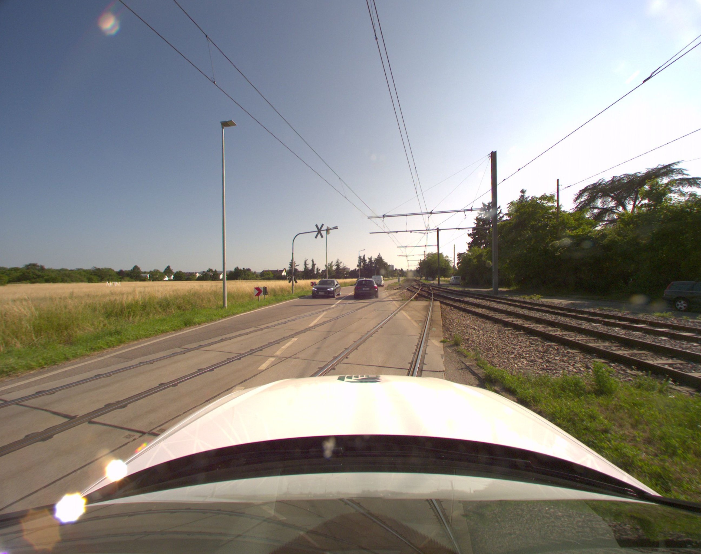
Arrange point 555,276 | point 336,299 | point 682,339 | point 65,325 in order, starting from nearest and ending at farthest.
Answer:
point 65,325
point 682,339
point 336,299
point 555,276

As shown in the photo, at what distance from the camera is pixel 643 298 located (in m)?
17.0

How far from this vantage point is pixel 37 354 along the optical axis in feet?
16.4

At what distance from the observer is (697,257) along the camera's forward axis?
13.8m

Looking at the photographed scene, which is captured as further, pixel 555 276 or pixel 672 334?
pixel 555 276

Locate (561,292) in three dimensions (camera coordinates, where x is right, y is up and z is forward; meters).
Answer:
(19.22, -1.54, 24.43)

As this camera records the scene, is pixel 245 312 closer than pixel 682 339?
No

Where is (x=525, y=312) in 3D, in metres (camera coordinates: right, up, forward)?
(7.57, -1.63, 11.70)

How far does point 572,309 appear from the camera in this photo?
12519mm

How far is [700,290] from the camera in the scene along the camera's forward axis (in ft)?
38.6

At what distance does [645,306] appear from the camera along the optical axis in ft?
46.7

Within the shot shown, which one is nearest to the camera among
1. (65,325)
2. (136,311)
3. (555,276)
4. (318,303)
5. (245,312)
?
(65,325)

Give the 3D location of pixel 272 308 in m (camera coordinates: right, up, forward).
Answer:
(-4.15, -1.63, 13.15)

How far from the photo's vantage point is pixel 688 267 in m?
14.5

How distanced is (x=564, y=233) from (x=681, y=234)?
35.3 ft

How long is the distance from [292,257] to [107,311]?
47.6 ft

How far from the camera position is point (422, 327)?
7.83m

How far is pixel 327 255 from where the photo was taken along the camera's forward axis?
1454 inches

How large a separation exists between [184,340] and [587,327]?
38.6ft

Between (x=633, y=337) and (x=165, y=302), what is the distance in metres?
14.8

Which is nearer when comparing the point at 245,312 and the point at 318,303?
the point at 245,312

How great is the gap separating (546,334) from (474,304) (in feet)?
27.5

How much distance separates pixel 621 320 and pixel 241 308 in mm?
15540
